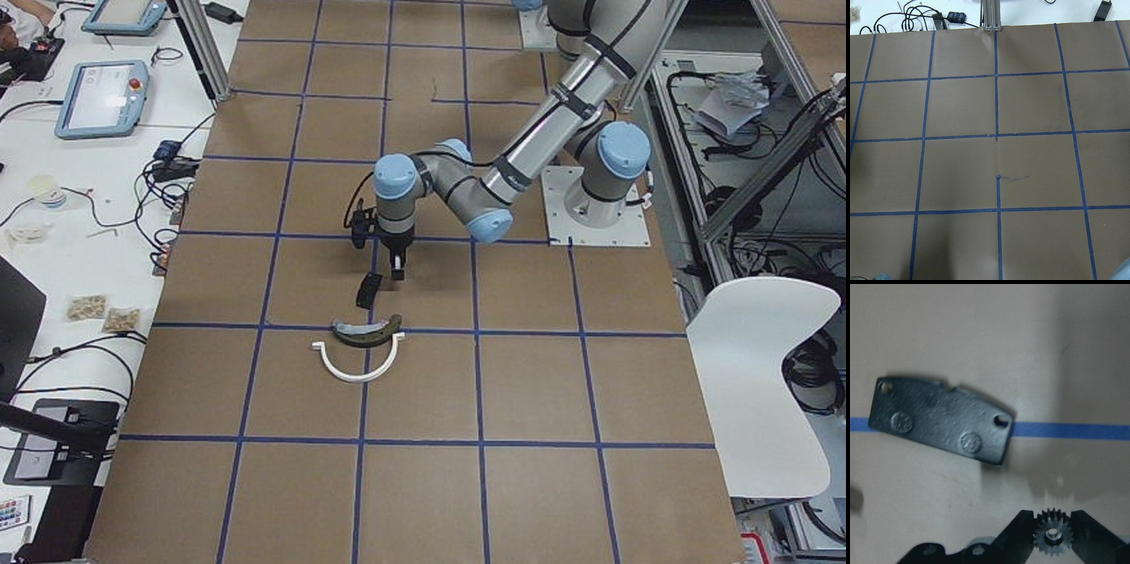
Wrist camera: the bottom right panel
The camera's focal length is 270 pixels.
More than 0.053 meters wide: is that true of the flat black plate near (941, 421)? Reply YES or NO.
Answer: NO
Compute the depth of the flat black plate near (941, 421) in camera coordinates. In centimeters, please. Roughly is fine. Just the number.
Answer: 17
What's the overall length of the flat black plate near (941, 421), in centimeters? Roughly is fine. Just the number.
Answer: 9
